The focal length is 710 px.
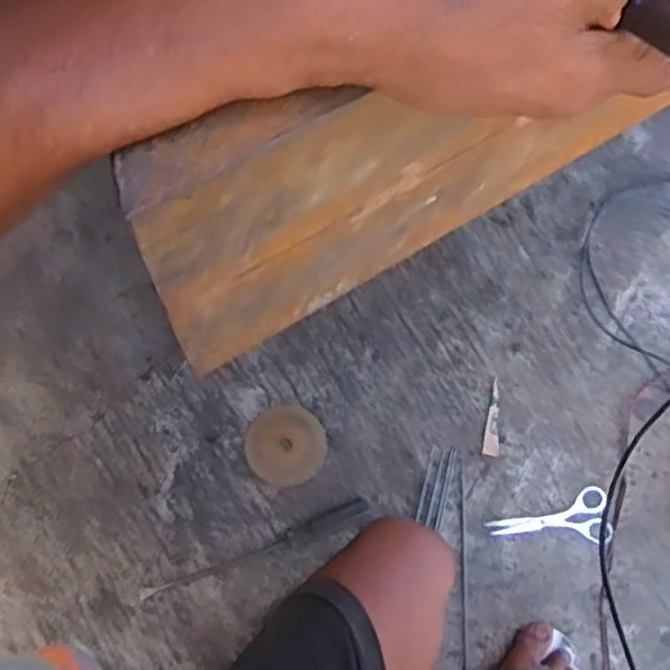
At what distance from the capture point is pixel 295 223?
0.267 meters

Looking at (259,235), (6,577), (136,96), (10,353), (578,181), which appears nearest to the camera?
(136,96)

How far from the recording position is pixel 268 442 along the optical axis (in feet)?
2.890

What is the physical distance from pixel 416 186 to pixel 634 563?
746 millimetres

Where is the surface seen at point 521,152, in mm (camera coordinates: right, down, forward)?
(88, -87, 338)

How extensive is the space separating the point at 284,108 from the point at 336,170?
0.124ft

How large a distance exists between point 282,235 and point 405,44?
0.322ft

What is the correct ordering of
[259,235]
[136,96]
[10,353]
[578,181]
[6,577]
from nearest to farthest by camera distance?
1. [136,96]
2. [259,235]
3. [6,577]
4. [10,353]
5. [578,181]

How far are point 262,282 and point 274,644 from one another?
0.447 meters

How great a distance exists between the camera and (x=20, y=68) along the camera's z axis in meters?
0.189

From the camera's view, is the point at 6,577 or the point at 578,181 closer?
the point at 6,577

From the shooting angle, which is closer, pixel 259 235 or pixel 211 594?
pixel 259 235

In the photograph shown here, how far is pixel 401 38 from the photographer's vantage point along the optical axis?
18.9 centimetres

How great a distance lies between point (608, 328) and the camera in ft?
3.128

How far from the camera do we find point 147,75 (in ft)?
0.625

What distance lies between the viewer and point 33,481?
2.805 ft

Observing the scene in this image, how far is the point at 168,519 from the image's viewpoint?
853 mm

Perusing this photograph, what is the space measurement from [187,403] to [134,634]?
27.4 centimetres

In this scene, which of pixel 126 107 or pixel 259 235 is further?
pixel 259 235

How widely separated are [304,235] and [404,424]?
650 millimetres

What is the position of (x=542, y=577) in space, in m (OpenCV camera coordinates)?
(0.253, 0.295, 0.860)

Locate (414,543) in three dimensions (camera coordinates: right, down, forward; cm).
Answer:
(7.8, 20.6, 70.0)

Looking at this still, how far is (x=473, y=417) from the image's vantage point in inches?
35.85
